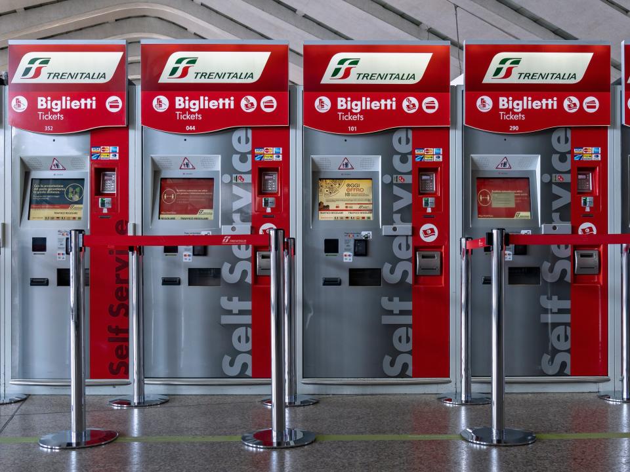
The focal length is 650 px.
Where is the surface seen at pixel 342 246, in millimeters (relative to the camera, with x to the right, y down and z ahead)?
(198, 79, 4730)

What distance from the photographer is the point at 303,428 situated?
3699mm

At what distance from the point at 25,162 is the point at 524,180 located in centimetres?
369

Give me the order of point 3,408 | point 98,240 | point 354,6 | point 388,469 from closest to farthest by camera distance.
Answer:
1. point 388,469
2. point 98,240
3. point 3,408
4. point 354,6

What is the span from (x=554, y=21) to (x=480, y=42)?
9024mm

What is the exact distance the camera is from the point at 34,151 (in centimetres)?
475

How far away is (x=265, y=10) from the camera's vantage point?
14.0 meters

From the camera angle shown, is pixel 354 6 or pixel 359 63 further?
pixel 354 6

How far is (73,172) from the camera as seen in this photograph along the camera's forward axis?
480cm

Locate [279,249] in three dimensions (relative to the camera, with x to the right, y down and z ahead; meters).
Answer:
(-0.18, 0.07, 3.33)

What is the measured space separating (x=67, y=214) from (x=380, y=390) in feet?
8.67

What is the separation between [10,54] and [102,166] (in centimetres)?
103

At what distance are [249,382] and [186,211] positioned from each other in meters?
1.33

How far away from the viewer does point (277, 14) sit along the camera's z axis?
46.1 ft

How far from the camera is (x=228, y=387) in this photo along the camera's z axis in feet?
15.5

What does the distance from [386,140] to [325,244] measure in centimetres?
88

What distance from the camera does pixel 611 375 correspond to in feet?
15.5

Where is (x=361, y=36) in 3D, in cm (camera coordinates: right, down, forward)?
(102, -443, 1440)

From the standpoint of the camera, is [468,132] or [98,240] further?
[468,132]

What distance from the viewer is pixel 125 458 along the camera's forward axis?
3.14 meters

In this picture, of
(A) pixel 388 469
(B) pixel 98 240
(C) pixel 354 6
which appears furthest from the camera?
(C) pixel 354 6

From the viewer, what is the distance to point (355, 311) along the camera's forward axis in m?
4.75

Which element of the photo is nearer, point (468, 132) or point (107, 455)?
point (107, 455)
